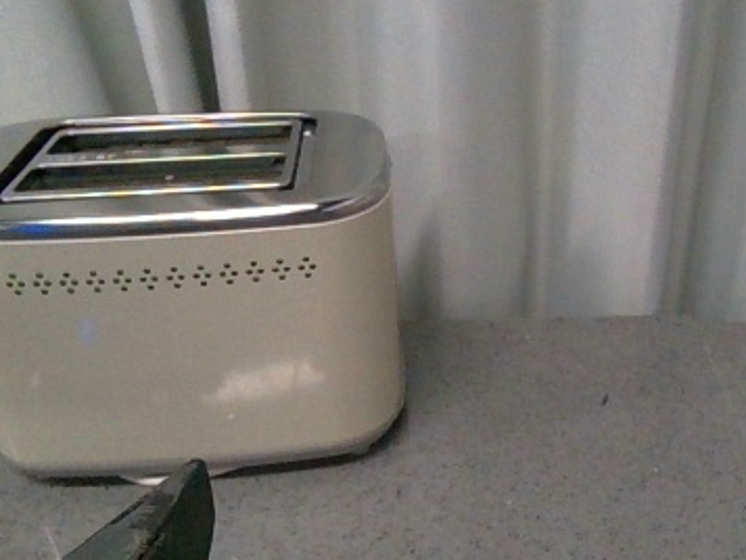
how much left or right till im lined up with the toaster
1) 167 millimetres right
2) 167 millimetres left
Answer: 2
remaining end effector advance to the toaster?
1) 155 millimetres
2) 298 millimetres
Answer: 2
